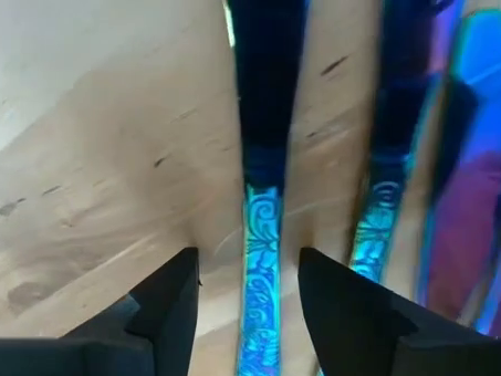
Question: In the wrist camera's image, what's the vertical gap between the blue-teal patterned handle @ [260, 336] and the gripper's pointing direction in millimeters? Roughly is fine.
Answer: down: 30

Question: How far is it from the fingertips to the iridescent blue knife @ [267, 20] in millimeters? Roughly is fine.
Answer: 67

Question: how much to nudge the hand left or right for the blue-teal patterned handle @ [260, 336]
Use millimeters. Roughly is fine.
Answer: right: 5

